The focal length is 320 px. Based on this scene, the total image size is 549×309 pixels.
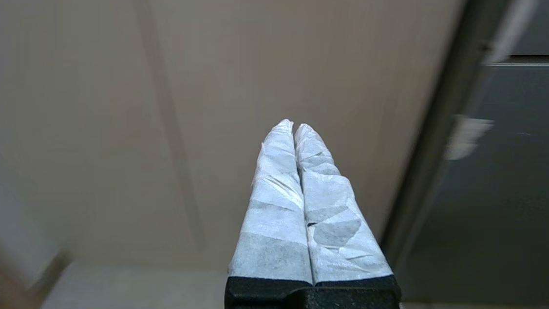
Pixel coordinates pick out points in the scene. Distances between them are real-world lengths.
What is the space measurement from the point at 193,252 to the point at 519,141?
87.6 centimetres

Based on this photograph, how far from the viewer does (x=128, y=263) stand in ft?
3.478

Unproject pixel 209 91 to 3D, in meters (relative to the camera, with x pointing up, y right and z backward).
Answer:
(0.123, -0.127, -0.622)

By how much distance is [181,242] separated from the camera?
96.4cm

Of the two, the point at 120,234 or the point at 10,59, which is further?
the point at 120,234

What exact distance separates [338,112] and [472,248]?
0.488 metres

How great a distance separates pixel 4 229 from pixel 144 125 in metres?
0.542

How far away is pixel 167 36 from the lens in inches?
21.76

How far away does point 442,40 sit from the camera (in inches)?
21.60

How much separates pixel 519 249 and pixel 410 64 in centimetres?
55.7

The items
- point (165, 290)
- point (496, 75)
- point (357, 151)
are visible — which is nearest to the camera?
point (496, 75)

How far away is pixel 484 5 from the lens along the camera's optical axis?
49.8 centimetres

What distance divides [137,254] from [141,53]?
708mm

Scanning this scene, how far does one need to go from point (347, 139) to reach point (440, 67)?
0.219 metres

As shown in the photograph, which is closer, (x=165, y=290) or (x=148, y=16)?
(x=148, y=16)

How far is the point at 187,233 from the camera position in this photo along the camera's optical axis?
0.937m

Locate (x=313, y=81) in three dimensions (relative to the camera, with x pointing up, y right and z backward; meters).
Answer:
(0.138, 0.073, -0.602)

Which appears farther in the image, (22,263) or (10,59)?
(22,263)

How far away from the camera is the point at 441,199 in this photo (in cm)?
67.3

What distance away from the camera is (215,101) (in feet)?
2.088

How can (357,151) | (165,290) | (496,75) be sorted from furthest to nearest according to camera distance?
(165,290), (357,151), (496,75)

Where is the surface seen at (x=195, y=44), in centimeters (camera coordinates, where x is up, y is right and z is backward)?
(19.5, -14.1, -56.0)

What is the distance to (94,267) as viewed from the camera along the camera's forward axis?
1071 millimetres
